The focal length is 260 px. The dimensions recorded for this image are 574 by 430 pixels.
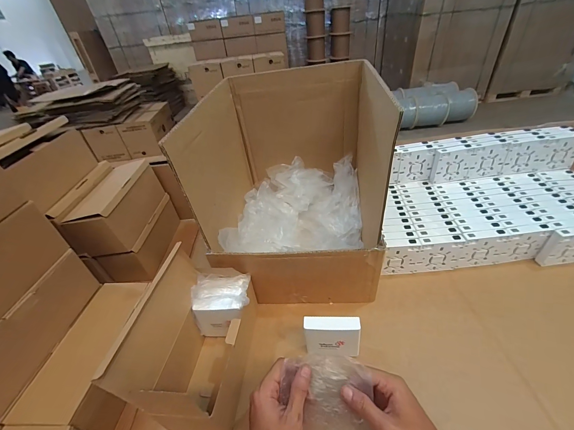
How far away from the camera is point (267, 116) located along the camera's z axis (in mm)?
601

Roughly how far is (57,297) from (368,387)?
0.478 metres

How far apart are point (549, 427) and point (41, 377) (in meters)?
0.712

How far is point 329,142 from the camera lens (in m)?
0.634

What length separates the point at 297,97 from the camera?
575mm

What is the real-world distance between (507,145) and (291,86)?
0.542 m

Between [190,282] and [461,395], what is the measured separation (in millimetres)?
464

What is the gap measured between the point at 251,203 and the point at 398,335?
39.6cm

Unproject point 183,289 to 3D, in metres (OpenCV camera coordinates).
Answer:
(-0.172, 0.124, 0.432)

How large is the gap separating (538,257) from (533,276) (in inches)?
2.22

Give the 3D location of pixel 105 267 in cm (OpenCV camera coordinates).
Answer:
(-41.0, 11.8, 58.7)

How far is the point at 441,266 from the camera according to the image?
21.87 inches

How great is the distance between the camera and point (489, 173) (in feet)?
2.188

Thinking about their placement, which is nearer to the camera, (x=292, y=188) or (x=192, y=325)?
(x=192, y=325)

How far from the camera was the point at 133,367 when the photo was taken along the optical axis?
1.086ft

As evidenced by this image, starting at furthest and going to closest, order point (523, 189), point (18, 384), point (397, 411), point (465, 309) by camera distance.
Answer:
point (523, 189) > point (465, 309) > point (18, 384) > point (397, 411)

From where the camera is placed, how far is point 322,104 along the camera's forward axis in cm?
57.8

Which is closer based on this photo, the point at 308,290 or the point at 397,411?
the point at 397,411

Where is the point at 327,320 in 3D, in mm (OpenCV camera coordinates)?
(62, 163, 403)

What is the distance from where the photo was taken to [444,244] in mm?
518

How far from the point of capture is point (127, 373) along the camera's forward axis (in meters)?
0.321

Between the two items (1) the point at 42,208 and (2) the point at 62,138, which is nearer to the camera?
(1) the point at 42,208

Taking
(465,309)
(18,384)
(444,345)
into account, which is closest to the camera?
(18,384)
